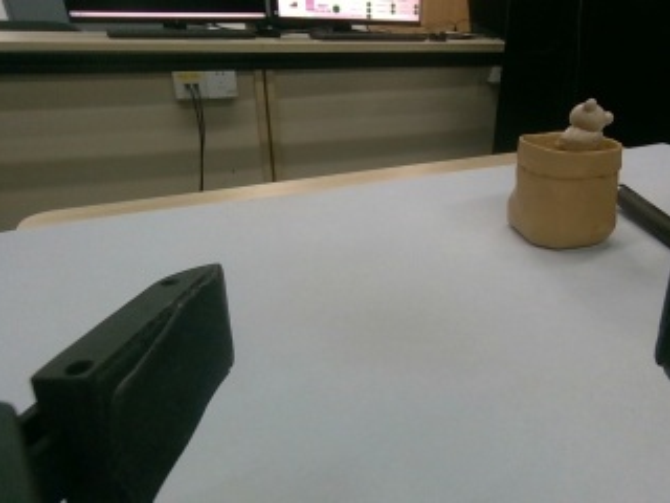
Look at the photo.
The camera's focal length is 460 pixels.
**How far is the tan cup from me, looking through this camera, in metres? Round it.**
0.33 m

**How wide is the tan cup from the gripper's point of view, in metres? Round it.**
0.08 m

